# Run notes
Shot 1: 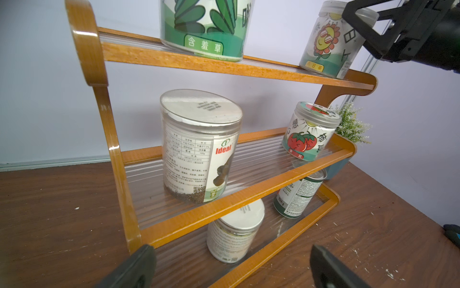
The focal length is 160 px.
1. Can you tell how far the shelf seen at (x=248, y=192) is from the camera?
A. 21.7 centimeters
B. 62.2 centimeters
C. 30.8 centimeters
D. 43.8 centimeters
A
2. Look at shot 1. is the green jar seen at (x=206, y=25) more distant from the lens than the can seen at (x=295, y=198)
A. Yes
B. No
B
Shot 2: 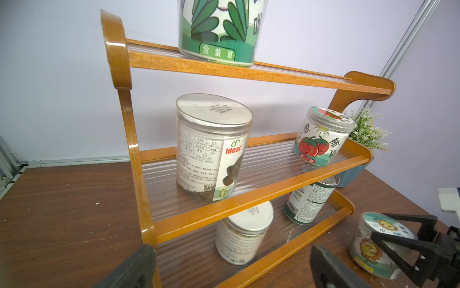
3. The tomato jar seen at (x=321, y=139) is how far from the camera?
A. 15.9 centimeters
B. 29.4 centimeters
B
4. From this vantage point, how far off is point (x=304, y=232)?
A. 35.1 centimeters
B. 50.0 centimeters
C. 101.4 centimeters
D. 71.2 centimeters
A
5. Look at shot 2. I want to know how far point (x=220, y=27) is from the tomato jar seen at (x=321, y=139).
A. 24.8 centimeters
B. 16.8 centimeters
A
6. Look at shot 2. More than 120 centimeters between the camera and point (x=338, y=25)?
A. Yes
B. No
B
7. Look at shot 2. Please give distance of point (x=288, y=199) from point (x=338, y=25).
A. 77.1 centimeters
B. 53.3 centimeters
B
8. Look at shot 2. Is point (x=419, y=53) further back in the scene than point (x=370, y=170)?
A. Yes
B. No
B
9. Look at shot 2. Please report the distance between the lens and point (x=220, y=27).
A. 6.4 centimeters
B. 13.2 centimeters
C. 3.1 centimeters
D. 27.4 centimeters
B
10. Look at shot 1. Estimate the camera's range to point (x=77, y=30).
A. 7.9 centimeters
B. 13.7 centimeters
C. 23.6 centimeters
A
